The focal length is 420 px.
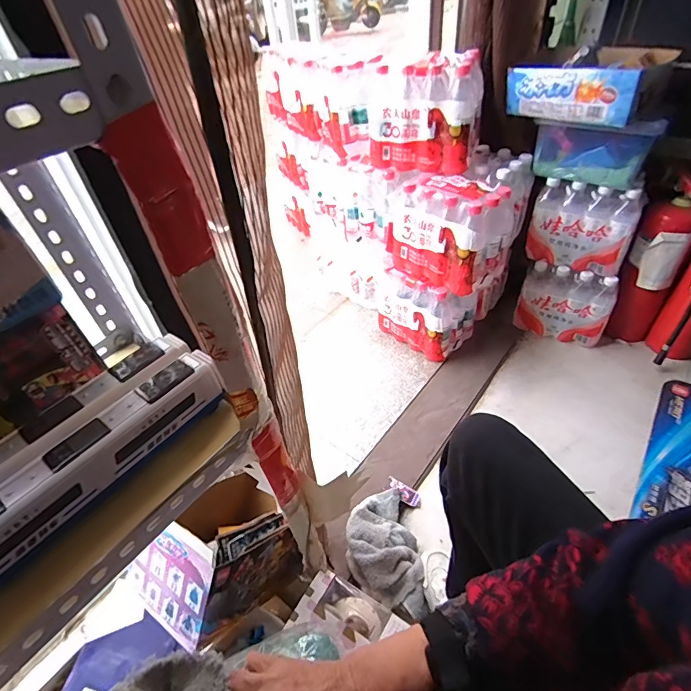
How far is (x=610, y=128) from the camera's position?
891mm

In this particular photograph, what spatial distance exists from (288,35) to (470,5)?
98.4cm

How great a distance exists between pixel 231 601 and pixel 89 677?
0.300 metres

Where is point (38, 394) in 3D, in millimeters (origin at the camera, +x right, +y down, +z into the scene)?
(-323, 51, 445)

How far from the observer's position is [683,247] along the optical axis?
1.037 metres

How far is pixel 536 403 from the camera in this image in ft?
3.671

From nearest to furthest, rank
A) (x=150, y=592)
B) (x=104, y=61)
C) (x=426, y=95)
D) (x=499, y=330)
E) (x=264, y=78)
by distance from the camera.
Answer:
(x=104, y=61)
(x=150, y=592)
(x=426, y=95)
(x=499, y=330)
(x=264, y=78)

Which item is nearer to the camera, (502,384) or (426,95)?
(426,95)

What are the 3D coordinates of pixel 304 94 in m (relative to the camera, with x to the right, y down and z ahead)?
(-0.128, -0.800, 1.331)

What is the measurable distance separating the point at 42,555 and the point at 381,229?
3.302 feet

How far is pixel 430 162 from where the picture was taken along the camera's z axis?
1.037m

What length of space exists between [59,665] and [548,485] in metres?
0.836

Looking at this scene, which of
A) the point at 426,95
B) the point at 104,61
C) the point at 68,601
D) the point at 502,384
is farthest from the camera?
the point at 502,384

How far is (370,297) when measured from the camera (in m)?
1.368

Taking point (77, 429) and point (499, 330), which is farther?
point (499, 330)

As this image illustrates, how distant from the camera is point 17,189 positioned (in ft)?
1.388

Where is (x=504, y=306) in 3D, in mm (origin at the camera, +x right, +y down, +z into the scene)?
(514, -126, 1328)

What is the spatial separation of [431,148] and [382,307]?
0.454 m

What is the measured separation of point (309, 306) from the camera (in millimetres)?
1536

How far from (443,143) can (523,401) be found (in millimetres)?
695

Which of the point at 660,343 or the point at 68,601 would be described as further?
the point at 660,343

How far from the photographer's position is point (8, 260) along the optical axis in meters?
0.386

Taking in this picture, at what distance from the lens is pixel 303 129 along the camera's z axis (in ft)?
4.727
